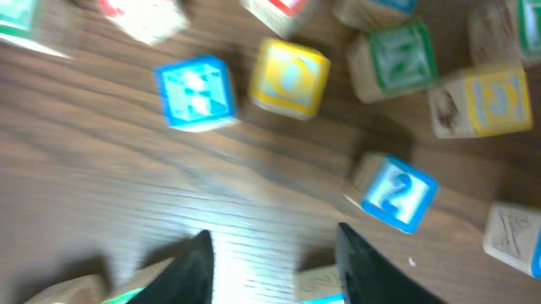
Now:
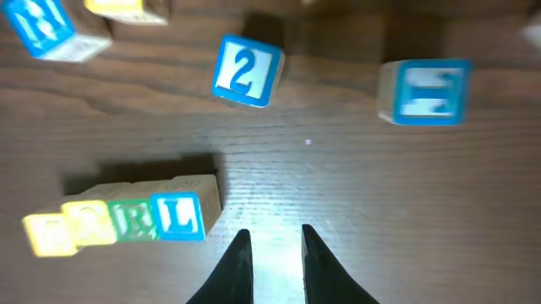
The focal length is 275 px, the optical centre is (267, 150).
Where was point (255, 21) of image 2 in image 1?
[388, 139]
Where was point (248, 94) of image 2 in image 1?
[397, 217]
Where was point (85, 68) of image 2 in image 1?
[195, 138]
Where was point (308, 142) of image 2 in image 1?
[412, 264]
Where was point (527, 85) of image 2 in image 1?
out of view
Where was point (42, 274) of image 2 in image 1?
out of view
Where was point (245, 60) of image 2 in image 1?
[403, 185]
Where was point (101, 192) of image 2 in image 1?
hidden
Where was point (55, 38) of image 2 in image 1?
[207, 114]
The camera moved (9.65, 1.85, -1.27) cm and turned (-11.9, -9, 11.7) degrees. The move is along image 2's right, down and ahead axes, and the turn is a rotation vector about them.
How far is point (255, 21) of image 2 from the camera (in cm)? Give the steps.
Same point in image 1: (388, 139)
Lens distortion: small
With the camera's turn undone = (388, 139) rotated by (11.9, 9, -11.7) degrees = (439, 44)
Parallax in x = 439 - 255 = 184 px
Pixels from centre = 439 - 267 = 172 px
Depth = (focal length * move right - pixels from centre * move ahead) / parallax = (275 * 9.65 - 172 * (-1.27)) / 184 = (2653.75 - (-218.44)) / 184 = 2872.19 / 184 = 15.6 cm
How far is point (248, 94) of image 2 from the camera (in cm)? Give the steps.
Same point in image 1: (397, 217)
Lens distortion: small
With the camera's turn undone = (397, 217) rotated by (11.9, 9, -11.7) degrees = (457, 128)
Parallax in x = 457 - 248 = 209 px
Pixels from centre = 457 - 267 = 190 px
Depth = (focal length * move right - pixels from centre * move ahead) / parallax = (275 * 9.65 - 190 * (-1.27)) / 209 = (2653.75 - (-241.3)) / 209 = 2895.05 / 209 = 13.9 cm
